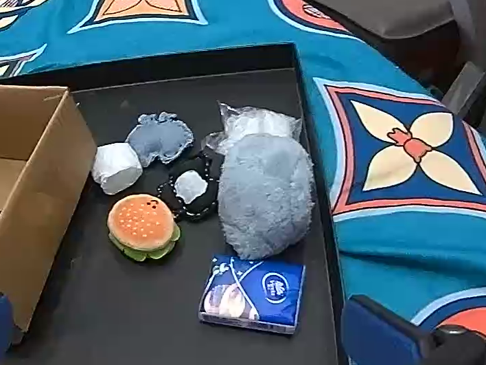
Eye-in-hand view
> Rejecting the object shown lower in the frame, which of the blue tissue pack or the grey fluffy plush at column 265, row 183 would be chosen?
the grey fluffy plush
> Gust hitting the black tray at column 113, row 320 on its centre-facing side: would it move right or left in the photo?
left
